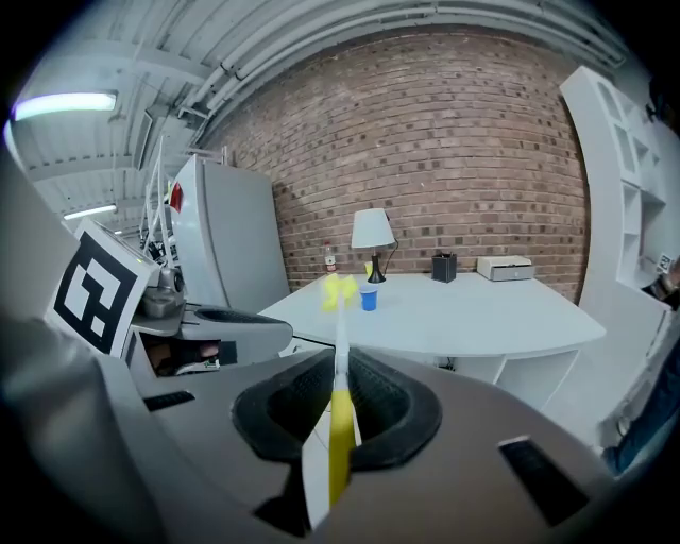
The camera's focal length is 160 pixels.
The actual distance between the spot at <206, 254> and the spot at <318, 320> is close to 634 millimetres.
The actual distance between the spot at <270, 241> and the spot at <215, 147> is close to 1568 millimetres.
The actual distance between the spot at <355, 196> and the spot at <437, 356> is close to 869 millimetres.
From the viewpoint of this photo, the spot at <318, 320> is 533 millimetres away.
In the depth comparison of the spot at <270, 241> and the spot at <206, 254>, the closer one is the spot at <206, 254>.
